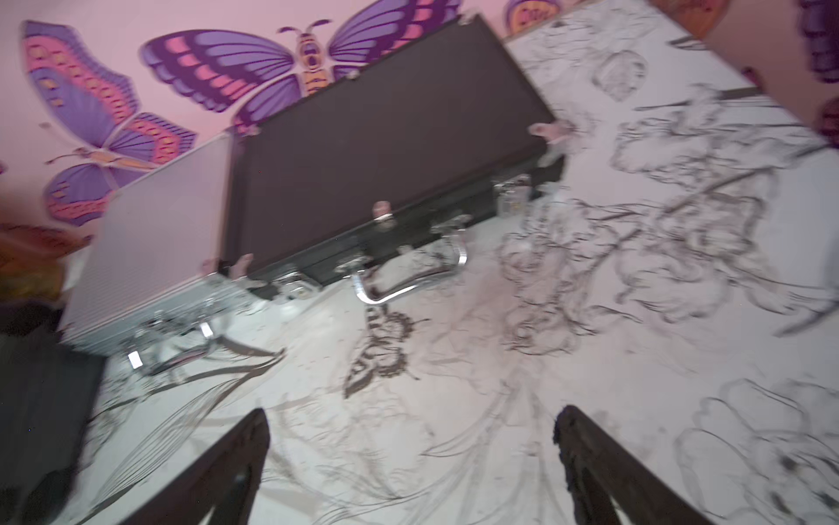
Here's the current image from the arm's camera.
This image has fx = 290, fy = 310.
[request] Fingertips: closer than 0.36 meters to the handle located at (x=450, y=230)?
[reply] Yes.
